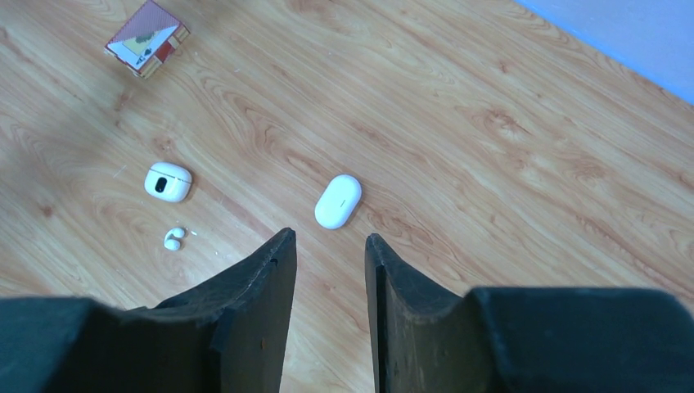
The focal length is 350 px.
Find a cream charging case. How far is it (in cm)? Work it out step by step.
Location: (340, 196)
Opposite edges: (322, 226), (353, 177)
Span in the image = sqrt((353 - 322)^2 + (226 - 177)^2) = 58 px
True span ≈ 6.7 cm
Depth = focal length * true span / span in the image = 350 * 6.7 / 58 = 40.4 cm
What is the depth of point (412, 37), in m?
0.461
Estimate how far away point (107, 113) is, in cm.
46.6
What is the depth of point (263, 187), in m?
0.437
